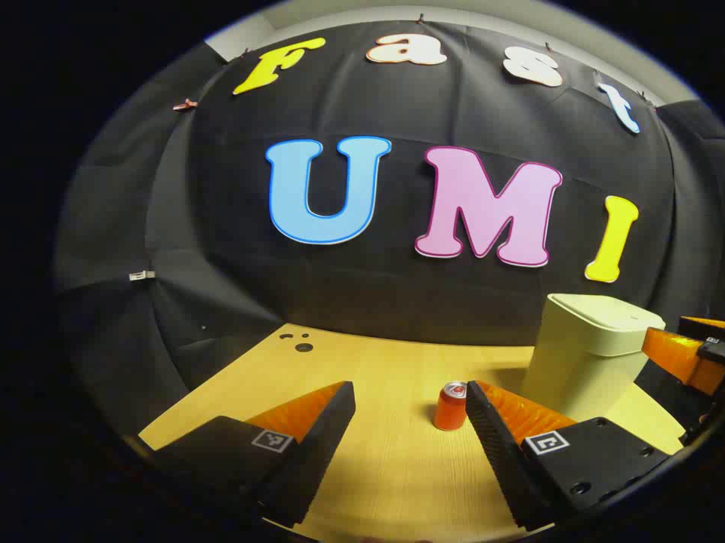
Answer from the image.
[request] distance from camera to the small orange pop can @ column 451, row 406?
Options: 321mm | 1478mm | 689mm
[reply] 321mm
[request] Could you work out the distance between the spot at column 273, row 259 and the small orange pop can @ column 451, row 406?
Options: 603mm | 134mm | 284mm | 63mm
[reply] 603mm
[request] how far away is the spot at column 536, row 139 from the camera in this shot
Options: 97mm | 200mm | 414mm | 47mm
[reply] 414mm
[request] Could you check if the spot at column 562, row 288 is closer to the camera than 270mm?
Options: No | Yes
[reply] No
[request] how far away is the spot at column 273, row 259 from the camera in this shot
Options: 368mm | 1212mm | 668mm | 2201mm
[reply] 668mm
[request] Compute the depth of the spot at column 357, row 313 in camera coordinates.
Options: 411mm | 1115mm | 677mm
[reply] 677mm
